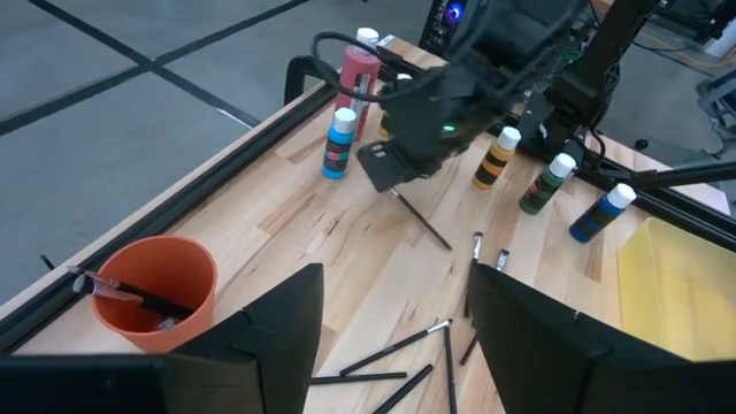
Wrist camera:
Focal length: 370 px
Relative to my gripper, is the orange cup on the left or the right? Tell me briefly.
The orange cup is positioned to the gripper's left.
Robot, how far are your fingertips from the blue bottle seen at <340, 133>? Use a full sentence.
The Euclidean distance from the gripper fingertips to the blue bottle seen at <340, 133> is 38.1 cm.
fingertips to the orange cup, forward component along the gripper's pointing direction only? Use a full sentence.
The approach depth from the fingertips to the orange cup is about 17.3 cm.
